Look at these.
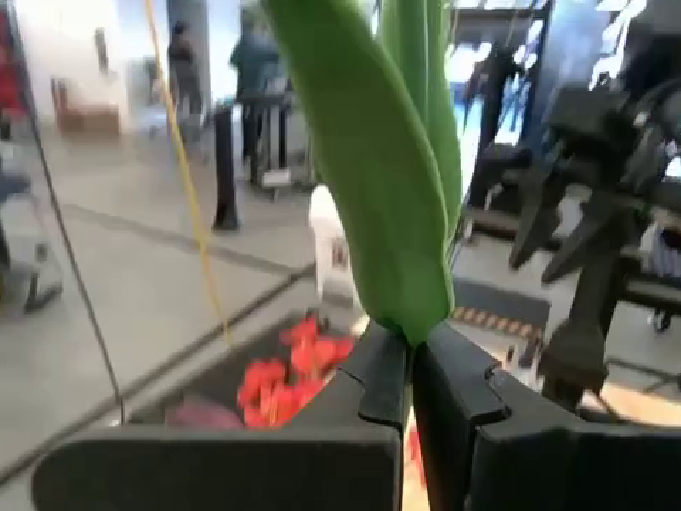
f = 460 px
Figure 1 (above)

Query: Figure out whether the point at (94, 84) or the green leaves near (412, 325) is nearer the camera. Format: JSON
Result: {"result": "green leaves near (412, 325)"}
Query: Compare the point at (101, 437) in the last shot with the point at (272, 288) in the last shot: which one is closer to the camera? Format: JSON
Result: {"result": "point at (101, 437) in the last shot"}
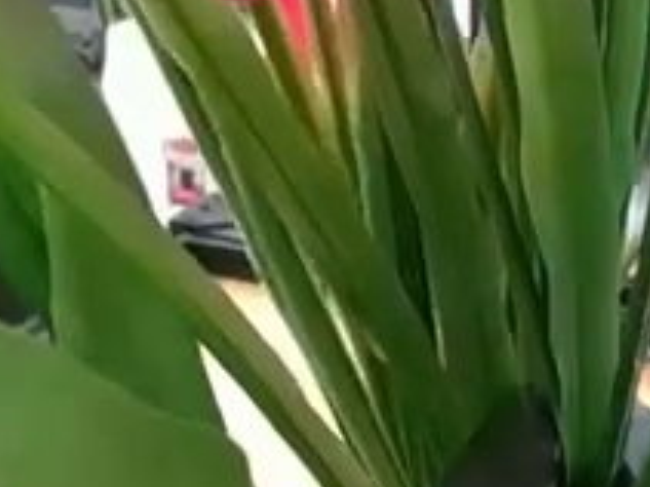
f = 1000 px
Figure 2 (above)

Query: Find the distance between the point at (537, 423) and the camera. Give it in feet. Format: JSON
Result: {"result_ft": 0.3}
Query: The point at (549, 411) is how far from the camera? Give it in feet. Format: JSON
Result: {"result_ft": 0.3}
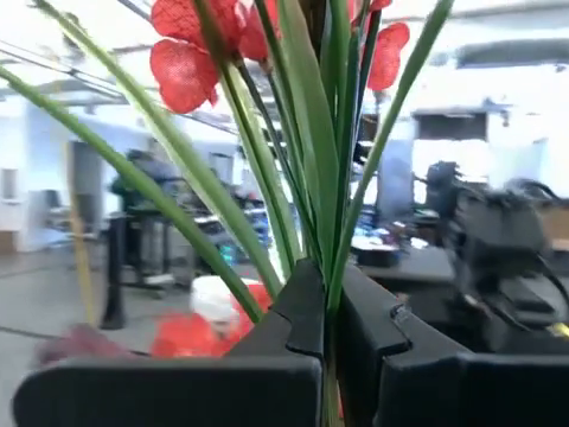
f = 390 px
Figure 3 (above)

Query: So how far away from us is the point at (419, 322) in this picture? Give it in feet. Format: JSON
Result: {"result_ft": 0.2}
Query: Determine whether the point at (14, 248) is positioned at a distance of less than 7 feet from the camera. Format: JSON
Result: {"result": false}
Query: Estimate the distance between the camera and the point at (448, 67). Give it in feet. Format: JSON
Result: {"result_ft": 14.6}
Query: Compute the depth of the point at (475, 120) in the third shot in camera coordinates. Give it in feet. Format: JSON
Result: {"result_ft": 14.6}
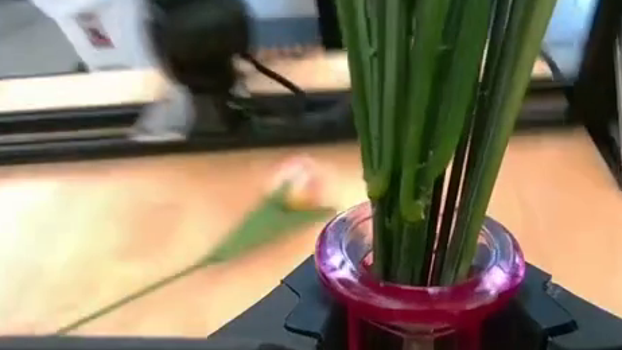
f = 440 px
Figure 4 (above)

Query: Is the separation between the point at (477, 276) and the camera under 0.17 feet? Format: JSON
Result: {"result": false}
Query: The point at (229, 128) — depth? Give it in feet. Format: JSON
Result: {"result_ft": 1.5}
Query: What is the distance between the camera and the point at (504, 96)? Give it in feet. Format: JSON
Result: {"result_ft": 0.2}
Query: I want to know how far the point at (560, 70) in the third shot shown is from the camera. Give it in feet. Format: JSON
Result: {"result_ft": 13.9}
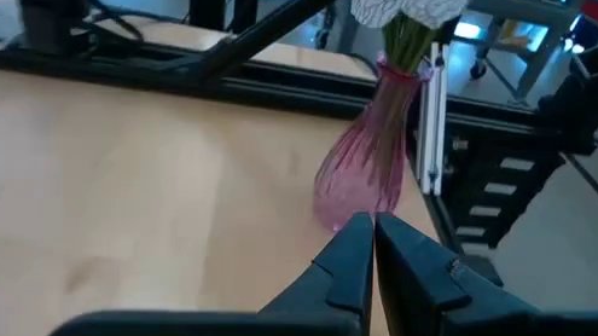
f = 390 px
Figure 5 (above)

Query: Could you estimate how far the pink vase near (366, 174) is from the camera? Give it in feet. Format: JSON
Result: {"result_ft": 0.9}
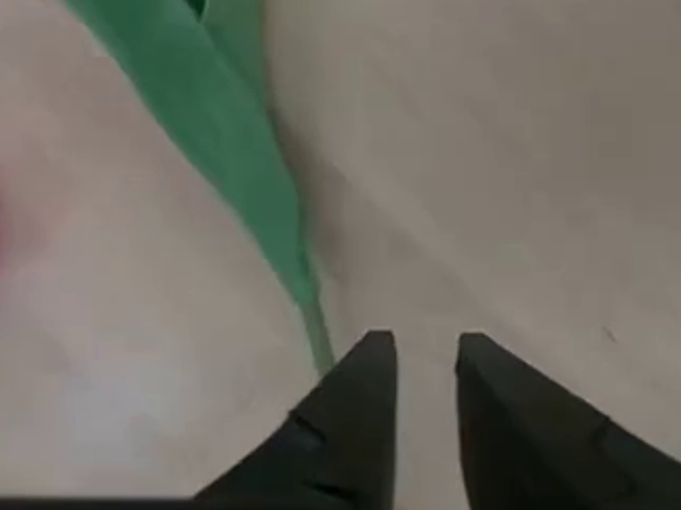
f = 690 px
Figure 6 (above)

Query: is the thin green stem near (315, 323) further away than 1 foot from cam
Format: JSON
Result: {"result": false}
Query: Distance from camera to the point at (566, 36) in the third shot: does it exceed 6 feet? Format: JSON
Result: {"result": true}
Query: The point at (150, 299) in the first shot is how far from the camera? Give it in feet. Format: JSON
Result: {"result_ft": 9.1}
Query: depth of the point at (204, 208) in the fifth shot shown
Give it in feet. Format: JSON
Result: {"result_ft": 1.0}
